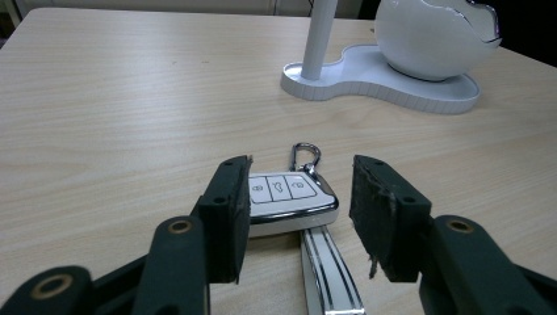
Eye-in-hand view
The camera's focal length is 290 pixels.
pixel (351,83) distance to camera: 0.294 m
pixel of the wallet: Can't see any wallet
the car key z distance from camera: 0.146 m
